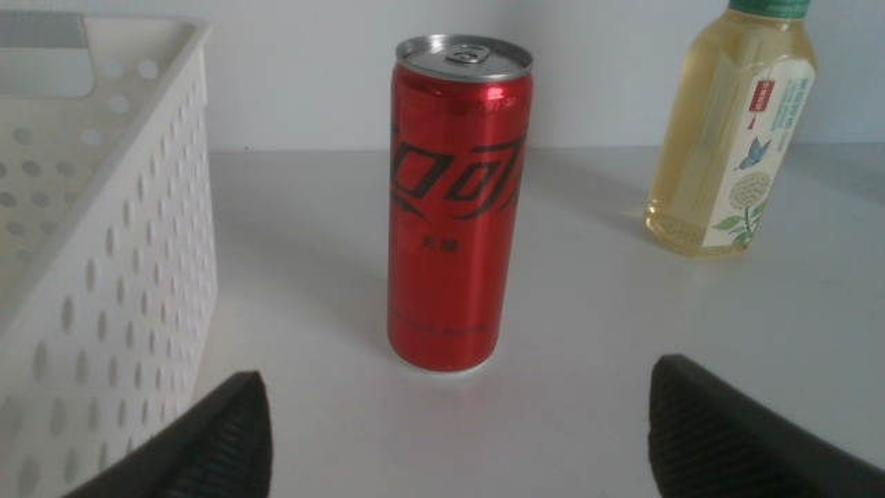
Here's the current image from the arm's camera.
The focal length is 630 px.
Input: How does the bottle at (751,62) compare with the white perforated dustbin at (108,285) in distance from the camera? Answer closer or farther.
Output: farther
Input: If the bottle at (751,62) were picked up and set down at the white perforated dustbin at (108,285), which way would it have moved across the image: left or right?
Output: left
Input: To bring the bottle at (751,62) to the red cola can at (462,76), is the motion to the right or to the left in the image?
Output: left
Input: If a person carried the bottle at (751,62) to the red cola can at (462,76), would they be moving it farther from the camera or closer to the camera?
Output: closer
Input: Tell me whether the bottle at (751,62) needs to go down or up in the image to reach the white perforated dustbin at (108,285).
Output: down
